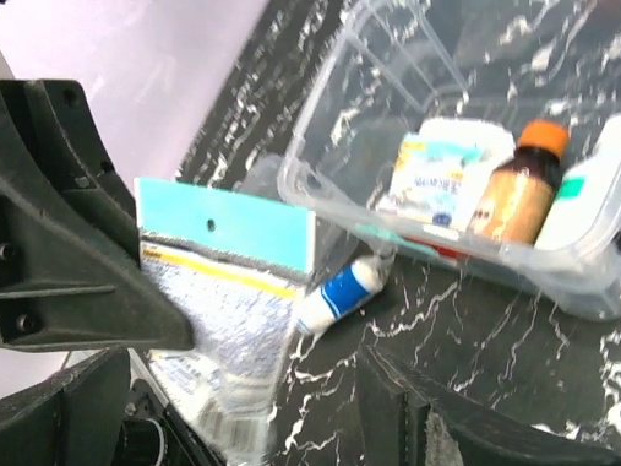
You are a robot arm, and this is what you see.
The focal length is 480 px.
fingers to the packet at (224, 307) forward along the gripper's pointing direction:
2.1 centimeters
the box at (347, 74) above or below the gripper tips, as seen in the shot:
above
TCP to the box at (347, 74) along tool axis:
27.2 centimeters
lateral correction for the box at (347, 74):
right
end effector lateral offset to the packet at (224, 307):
left 0.6 centimeters
